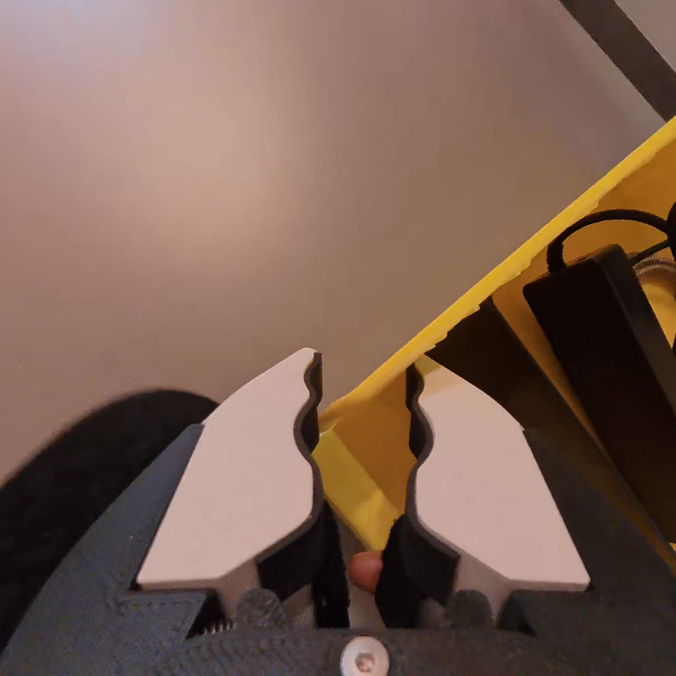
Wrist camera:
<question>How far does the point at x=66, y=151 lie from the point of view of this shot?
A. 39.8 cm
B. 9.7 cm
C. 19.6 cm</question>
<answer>C. 19.6 cm</answer>
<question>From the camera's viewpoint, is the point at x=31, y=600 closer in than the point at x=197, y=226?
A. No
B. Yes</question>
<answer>B. Yes</answer>
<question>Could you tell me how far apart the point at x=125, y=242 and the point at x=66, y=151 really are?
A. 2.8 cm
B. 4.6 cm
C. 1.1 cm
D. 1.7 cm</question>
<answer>B. 4.6 cm</answer>
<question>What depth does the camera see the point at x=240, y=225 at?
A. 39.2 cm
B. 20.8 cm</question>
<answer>B. 20.8 cm</answer>
